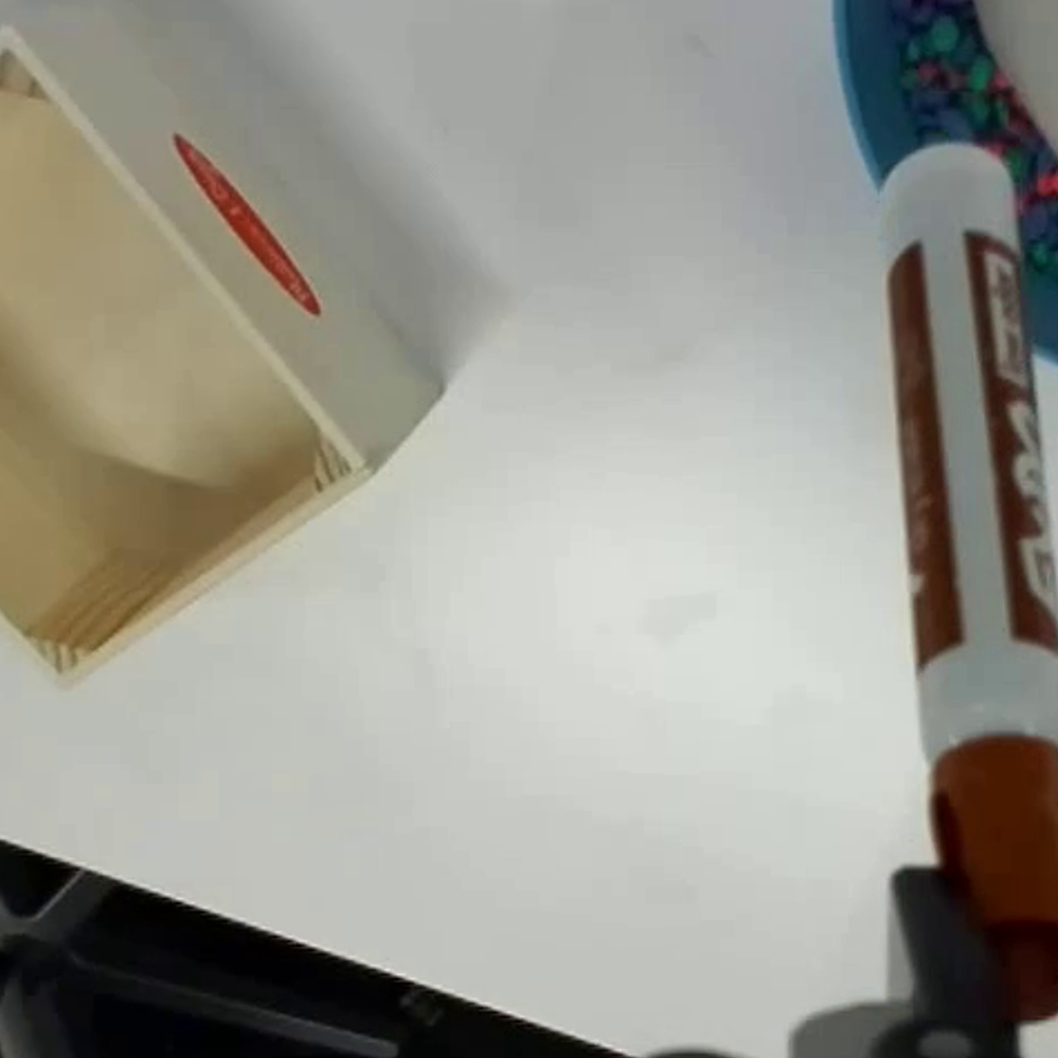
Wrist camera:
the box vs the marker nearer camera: the marker
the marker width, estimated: 0.016 metres
